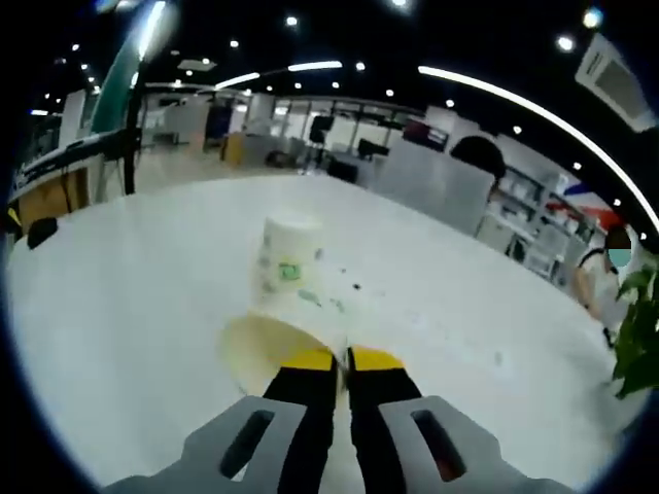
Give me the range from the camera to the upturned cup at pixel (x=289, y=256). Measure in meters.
0.169 meters from the camera.
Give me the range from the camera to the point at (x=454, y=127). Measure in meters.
3.777 meters from the camera.
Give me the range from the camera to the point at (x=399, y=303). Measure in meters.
0.254 meters from the camera.
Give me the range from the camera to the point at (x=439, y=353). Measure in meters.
0.189 meters from the camera.
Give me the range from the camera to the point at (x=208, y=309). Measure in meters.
0.168 meters from the camera.
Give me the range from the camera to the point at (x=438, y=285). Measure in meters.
0.315 meters from the camera.
